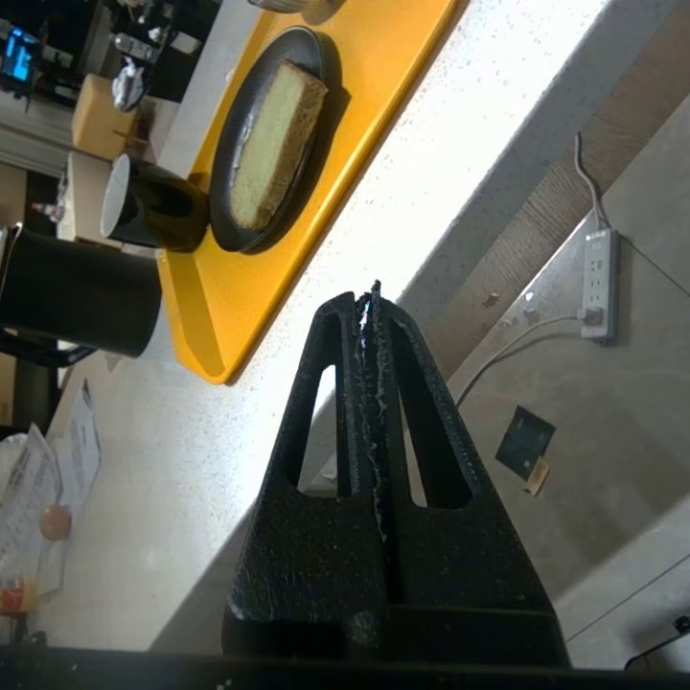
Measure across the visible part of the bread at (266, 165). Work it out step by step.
Physical size ≈ 13.4 cm
Endpoints: (241, 227), (306, 72)
Apparent size = √((306 - 241)² + (227 - 72)²) = 168 px
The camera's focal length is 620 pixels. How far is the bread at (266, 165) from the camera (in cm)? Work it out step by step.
Distance = focal length × physical size / apparent size = 620 × 13.4 / 168 = 49.5 cm
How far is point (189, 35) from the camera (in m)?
2.96
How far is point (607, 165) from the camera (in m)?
1.24
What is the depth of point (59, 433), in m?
1.12
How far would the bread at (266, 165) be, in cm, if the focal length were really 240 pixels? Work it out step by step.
Distance = focal length × physical size / apparent size = 240 × 13.4 / 168 = 19.1 cm
